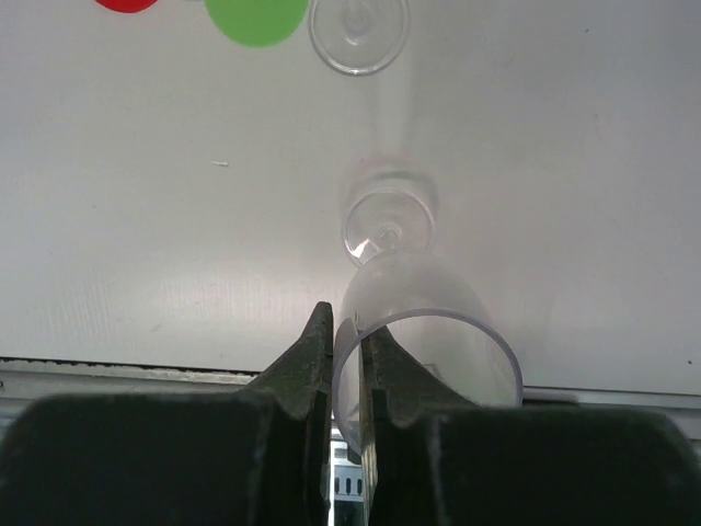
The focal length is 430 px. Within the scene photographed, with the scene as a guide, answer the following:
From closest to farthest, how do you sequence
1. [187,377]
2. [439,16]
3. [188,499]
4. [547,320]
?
1. [188,499]
2. [439,16]
3. [547,320]
4. [187,377]

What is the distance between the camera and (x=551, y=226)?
0.325m

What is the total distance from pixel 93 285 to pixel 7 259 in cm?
7.8

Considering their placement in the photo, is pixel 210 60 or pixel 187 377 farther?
pixel 187 377

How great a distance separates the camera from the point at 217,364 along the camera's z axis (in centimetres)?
37.7

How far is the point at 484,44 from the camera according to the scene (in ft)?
0.968

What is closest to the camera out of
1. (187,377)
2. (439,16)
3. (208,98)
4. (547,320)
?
(439,16)

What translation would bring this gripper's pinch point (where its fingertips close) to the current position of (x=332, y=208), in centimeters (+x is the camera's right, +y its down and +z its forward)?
(-1.5, -5.9, 18.4)

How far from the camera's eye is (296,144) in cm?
32.2

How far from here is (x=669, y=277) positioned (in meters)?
0.329

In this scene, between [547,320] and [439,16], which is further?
[547,320]

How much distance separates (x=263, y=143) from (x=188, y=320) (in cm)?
16.4

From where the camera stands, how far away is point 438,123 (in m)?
0.311

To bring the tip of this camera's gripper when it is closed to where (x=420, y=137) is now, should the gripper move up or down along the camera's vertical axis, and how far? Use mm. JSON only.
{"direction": "up", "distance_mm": 109}

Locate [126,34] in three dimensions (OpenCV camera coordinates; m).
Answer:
(-0.166, -0.167, 0.310)

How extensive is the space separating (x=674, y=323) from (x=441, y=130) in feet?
0.795

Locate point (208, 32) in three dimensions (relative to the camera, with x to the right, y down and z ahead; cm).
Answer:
(-10.5, -16.6, 30.5)

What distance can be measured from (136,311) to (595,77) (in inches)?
15.87

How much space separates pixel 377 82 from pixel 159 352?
29.1 centimetres

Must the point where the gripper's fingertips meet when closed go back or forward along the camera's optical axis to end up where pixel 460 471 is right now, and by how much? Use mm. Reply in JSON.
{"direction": "back", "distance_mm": 114}

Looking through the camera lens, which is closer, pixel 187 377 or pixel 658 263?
pixel 658 263

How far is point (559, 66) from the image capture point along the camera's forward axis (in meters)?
0.295

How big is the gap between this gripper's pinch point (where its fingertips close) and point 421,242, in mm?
196

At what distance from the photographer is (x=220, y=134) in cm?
32.4

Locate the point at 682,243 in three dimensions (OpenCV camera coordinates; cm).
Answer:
(25.0, -1.4, 32.2)

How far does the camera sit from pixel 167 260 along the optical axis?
1.162ft

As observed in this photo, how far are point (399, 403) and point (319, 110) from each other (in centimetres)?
28.2
